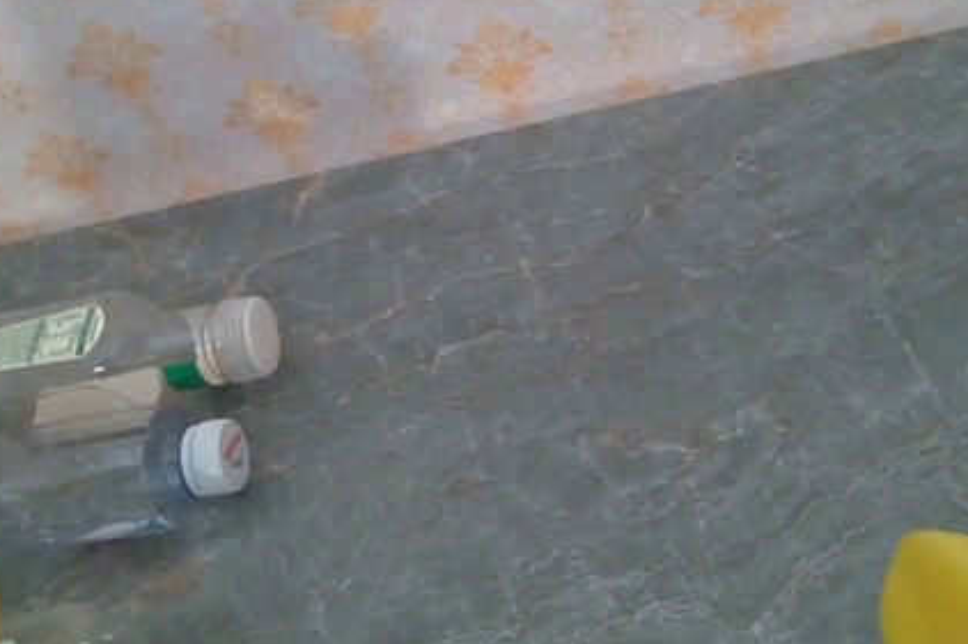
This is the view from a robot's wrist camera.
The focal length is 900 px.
Please tell me the depth of the white cap @ (212, 450) as seen from the camera. Measure in centimeters.

about 38.3 centimetres

gripper aperture needed for the white cap @ (212, 450) in centimeters?

about 3.0 centimetres

What's the length of the vector from the green label @ (53, 338) to the white cap @ (212, 450) in centimeters?

about 11.0 centimetres

Quick one: depth of the green label @ (53, 338) in centimeters?

about 43.2 centimetres

